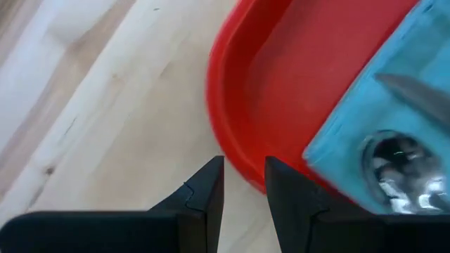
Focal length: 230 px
(1) Along the gripper's forward direction, how far do the fingertips have left to the teal napkin at column 413, row 55, in millimetres? Number only.
Solution: 28
(2) Please say whether the teal napkin at column 413, row 55 lies to the right of the robot's hand. Return a boolean.
Solution: True
